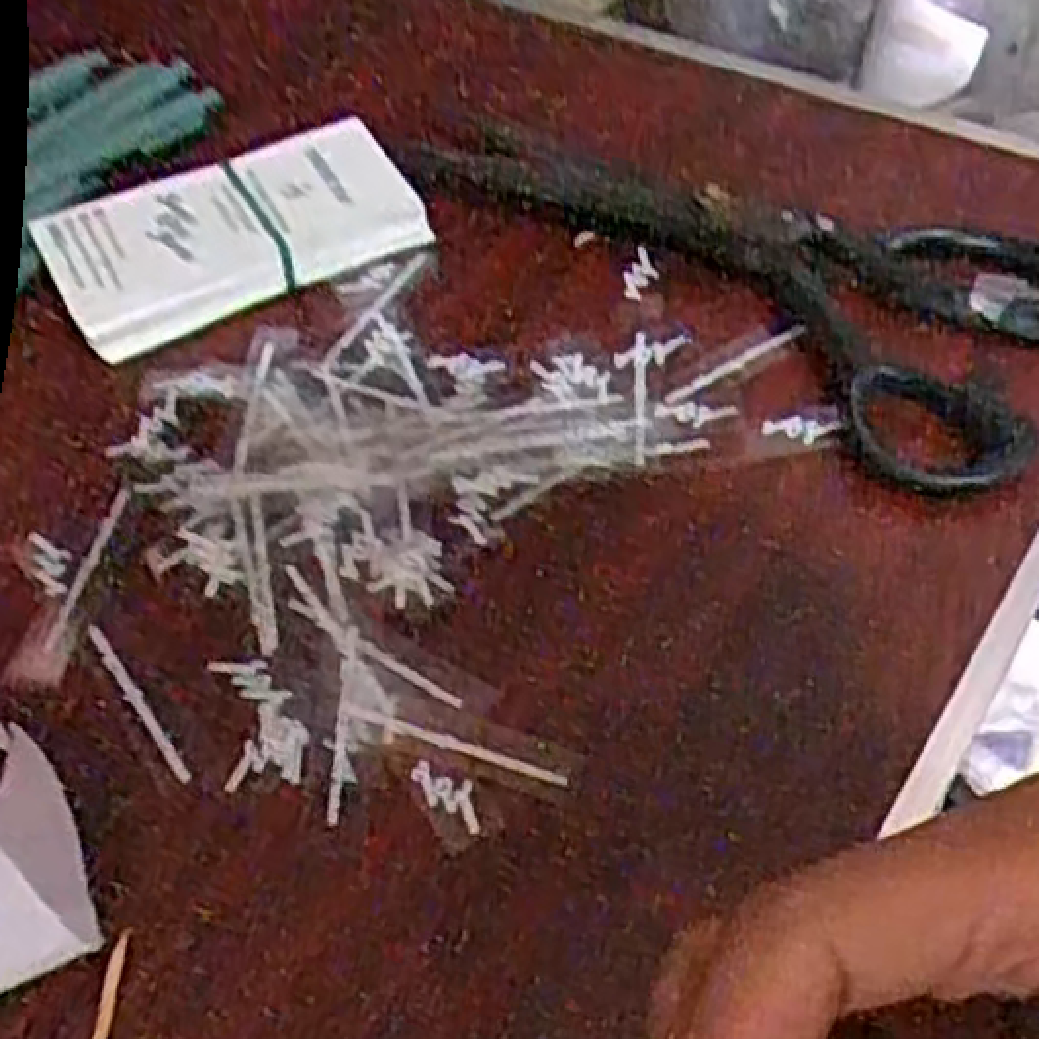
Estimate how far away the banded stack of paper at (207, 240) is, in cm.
42.3
